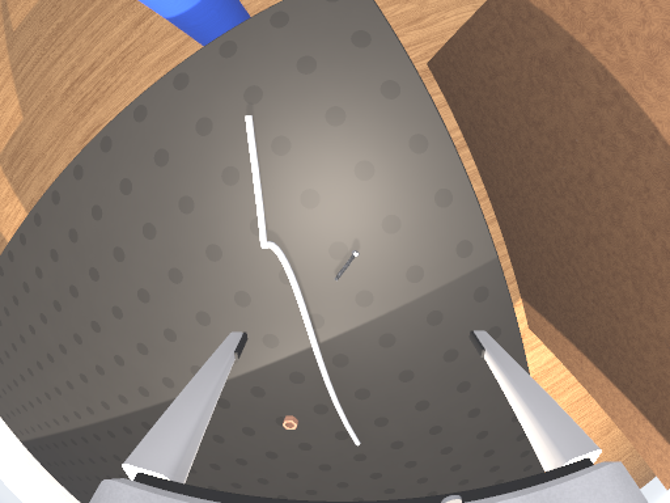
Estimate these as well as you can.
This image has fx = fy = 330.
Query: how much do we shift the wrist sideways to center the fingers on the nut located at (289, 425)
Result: left by 6.9 cm
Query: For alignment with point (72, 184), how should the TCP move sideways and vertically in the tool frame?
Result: left by 31.4 cm, up by 7.1 cm
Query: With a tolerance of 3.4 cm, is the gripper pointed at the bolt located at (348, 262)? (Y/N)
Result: Y
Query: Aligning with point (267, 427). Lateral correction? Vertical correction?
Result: left by 9.9 cm, down by 23.9 cm
